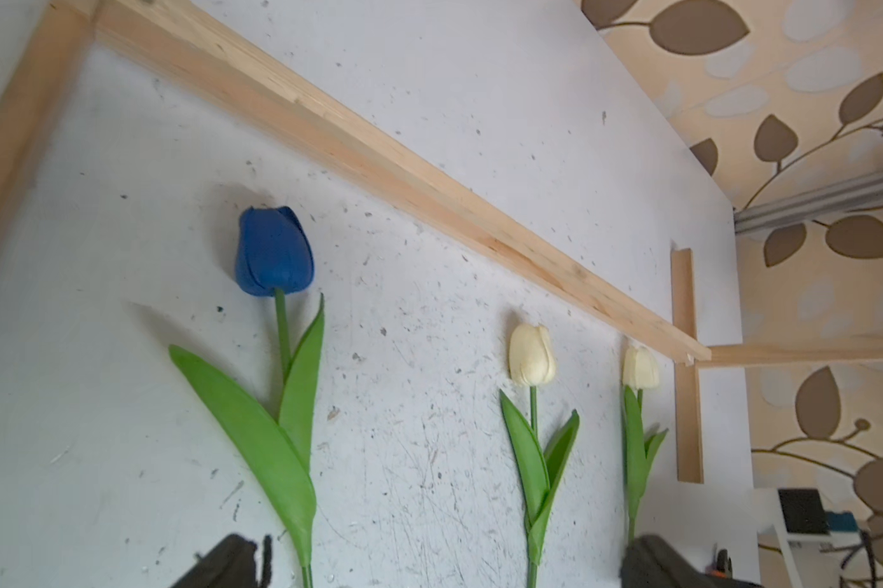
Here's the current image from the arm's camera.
Looking down the gripper's axis, how far ahead of the tips is the cream tulip seen at (532, 362)?
A: 10 cm
B: 38 cm
C: 20 cm
=> C
relative position of the blue tulip seen at (274, 262) wrt fingertips in gripper coords
A: right: 8 cm, up: 2 cm and forward: 12 cm
B: left: 8 cm, up: 2 cm and forward: 12 cm
=> B
Would the tool's pointing direction hit within 5 cm of the tulip stem seen at (282, 320)?
A: No
B: Yes
=> A
